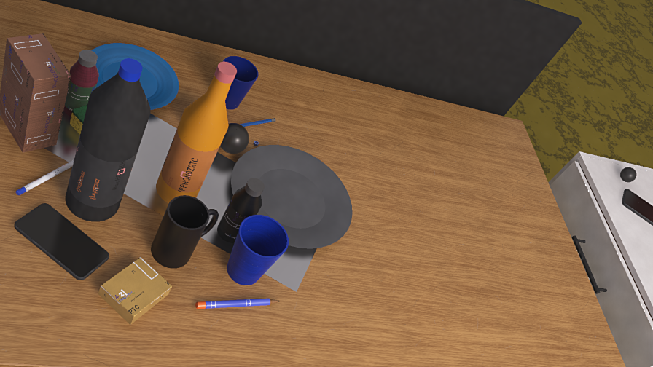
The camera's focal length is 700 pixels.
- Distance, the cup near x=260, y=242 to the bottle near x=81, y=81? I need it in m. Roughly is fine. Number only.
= 0.4
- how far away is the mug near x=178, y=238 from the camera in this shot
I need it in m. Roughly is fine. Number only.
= 1.1
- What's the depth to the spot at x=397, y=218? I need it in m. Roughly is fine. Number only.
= 1.5
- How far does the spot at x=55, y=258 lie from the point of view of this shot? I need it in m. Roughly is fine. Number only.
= 1.1
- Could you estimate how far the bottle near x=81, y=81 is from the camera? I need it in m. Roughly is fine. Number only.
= 1.2
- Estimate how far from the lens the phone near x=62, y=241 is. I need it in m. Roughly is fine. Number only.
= 1.1
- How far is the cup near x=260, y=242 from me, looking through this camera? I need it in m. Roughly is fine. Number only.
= 1.2
